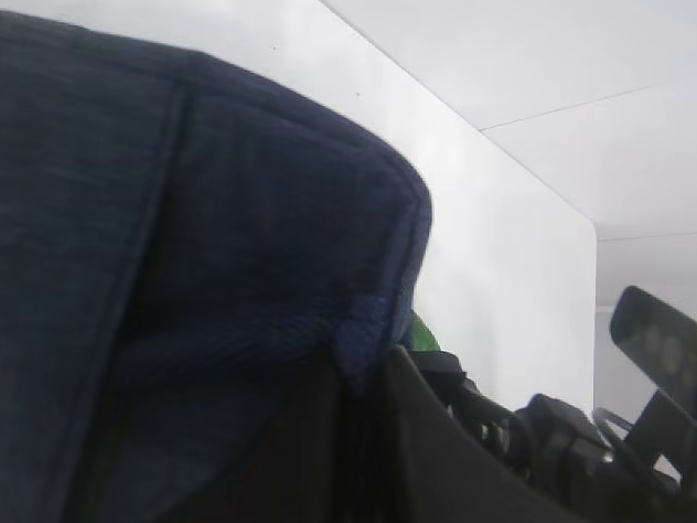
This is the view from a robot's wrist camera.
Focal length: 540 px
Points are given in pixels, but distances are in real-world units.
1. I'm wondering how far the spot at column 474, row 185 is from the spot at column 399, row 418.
52.5 centimetres
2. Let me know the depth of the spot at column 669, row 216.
76.4 centimetres
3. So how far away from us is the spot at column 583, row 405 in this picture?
75.1 centimetres
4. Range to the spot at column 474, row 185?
58.6 centimetres
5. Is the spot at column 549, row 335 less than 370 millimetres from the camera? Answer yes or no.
no
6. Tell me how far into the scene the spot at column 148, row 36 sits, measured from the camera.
32.9 centimetres
